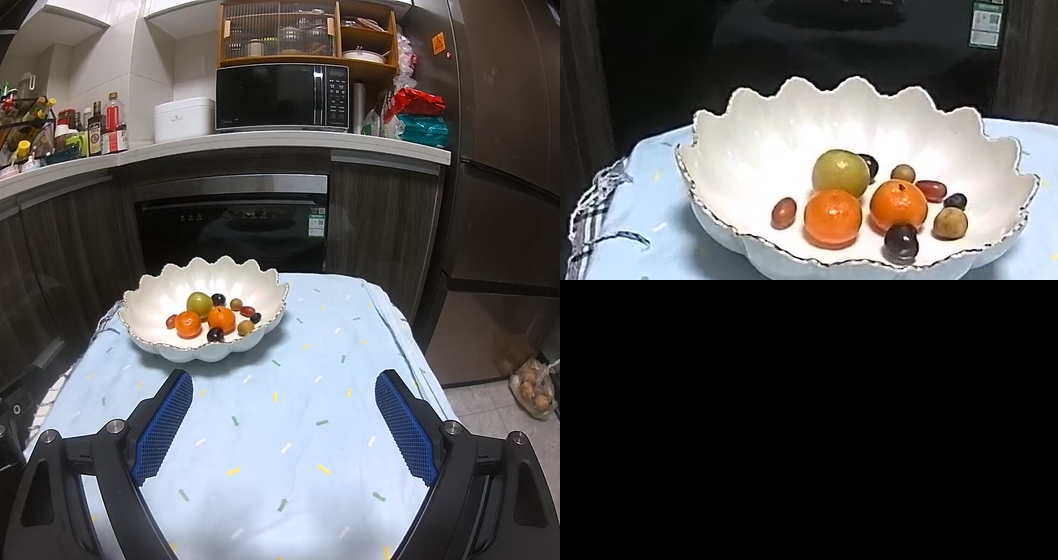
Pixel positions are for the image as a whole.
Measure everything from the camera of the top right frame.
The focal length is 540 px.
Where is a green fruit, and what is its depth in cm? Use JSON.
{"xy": [840, 173], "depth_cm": 42.9}
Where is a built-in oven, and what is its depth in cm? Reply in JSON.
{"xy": [798, 16], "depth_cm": 71.2}
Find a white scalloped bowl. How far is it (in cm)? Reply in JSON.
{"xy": [975, 157], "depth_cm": 45.8}
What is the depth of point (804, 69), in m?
0.756
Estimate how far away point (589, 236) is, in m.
0.441
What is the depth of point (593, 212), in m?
0.469
